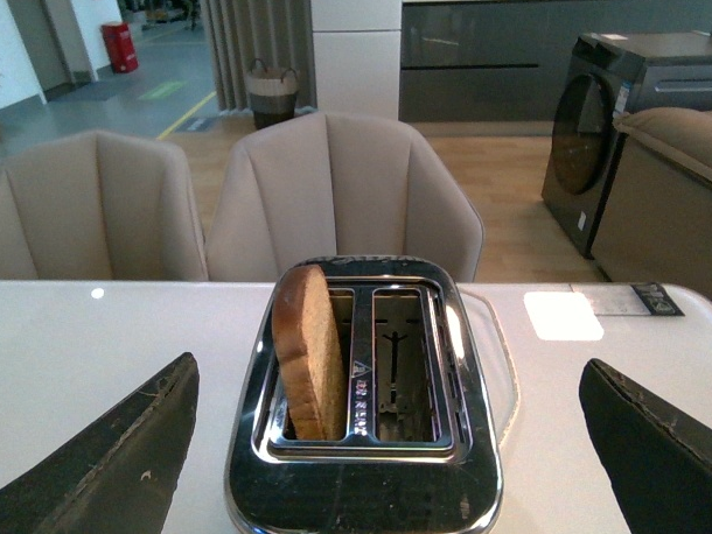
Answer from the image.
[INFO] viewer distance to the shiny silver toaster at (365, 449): 250mm
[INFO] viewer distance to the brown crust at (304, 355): 268mm
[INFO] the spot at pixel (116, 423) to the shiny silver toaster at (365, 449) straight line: 195mm
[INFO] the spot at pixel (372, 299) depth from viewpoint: 367mm
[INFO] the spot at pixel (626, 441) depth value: 85mm
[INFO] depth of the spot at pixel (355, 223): 900mm
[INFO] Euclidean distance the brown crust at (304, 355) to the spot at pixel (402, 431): 222mm
